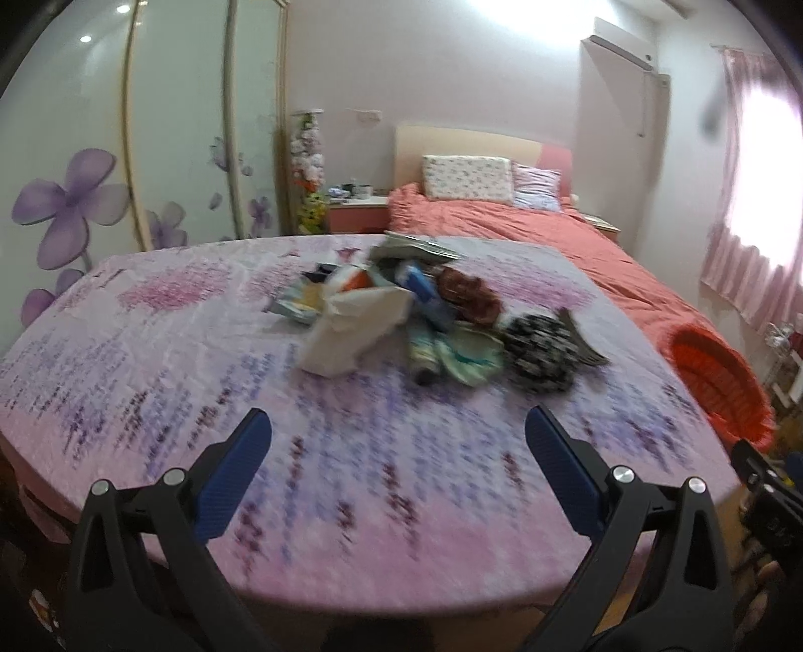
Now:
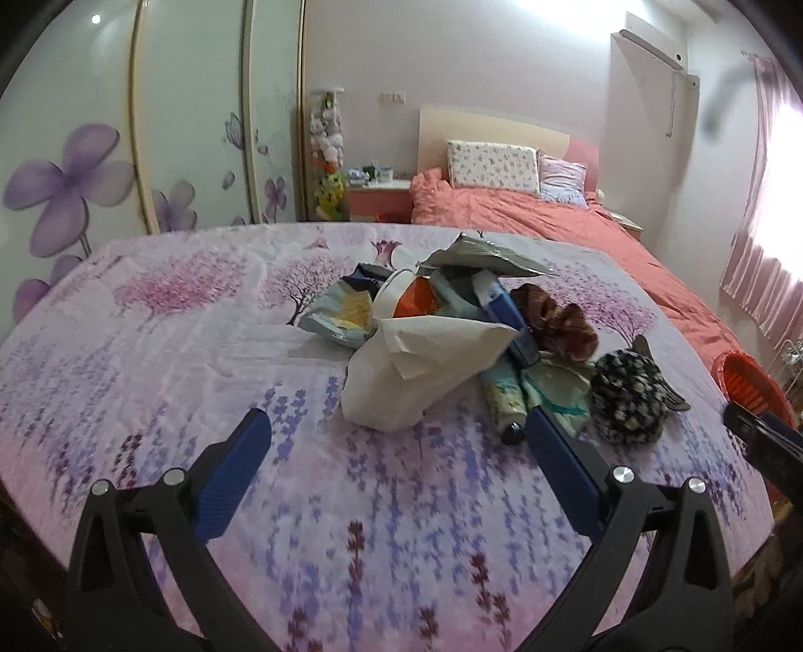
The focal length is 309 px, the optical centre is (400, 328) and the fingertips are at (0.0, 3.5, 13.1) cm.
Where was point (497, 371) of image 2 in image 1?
[415, 333]
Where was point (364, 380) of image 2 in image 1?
[311, 339]
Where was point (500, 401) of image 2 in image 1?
[412, 351]
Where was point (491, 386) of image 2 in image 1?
[408, 344]
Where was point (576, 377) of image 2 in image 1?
[490, 339]
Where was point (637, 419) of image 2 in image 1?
[538, 365]
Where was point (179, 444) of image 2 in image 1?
[176, 394]
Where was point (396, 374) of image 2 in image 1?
[332, 332]
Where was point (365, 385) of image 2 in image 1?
[311, 342]
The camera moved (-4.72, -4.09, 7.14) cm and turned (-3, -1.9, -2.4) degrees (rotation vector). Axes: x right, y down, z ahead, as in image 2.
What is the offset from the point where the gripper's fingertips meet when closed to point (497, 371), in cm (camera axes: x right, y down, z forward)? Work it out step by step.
Same point in image 1: (415, 333)
Lens distortion: small
With the camera's turn undone = (415, 333) rotated by (3, 1.9, 2.4) degrees = (425, 318)
Shift in x = 425 - 497 = -72 px
Pixels from centre = 425 - 400 = 25 px
Depth = (focal length * move right - pixels from centre * move ahead) / shift = (309 * (-4.72) - 25 * 7.14) / (-72) = (-1458.48 - 178.5) / (-72) = -1636.98 / (-72) = 22.7 cm
Right of the camera: about 7.4 cm
Down from the camera: about 3.3 cm
Offset = (right, down, depth) - fingertips = (7.4, 3.3, 22.7) - (0.0, 3.5, 13.1) = (7.4, -0.2, 9.6) cm
Between the fingers? no
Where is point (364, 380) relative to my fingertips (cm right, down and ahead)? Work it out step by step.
Same point in image 1: (311, 339)
Lens distortion: small
With the camera's turn undone = (311, 339) rotated by (3, 1.9, 2.4) degrees = (322, 319)
Shift in y = 319 - 380 = -61 px
Pixels from centre = 319 - 328 = -9 px
Depth = (focal length * move down - pixels from centre * move ahead) / shift = (309 * (-4.09) - (-9) * 7.14) / (-61) = (-1263.81 - (-64.26)) / (-61) = -1199.55 / (-61) = 19.7 cm
Right of the camera = (x - centre x) * depth / focal length = (364 - 400) * 19.7 / 309 = -2.3 cm
Down from the camera = (y - centre y) * depth / focal length = (380 - 328) * 19.7 / 309 = 3.3 cm
Offset = (right, down, depth) - fingertips = (-2.3, 3.3, 19.7) - (0.0, 3.5, 13.1) = (-2.3, -0.2, 6.6) cm
Between the fingers? no
